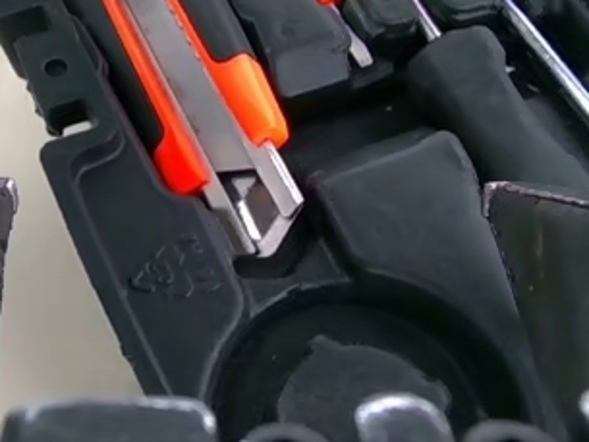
Prompt: Does the spot at (194, 74) lie beyond 30 cm of the camera? (yes/no)
Response: No.

Prompt: Please determine whether the spot at (201, 122) is closer to the camera than the spot at (265, 408). (yes/no)
Response: No.

Prompt: I want to know how far the spot at (8, 10) is from the camera.
Response: Approximately 15.5 cm.

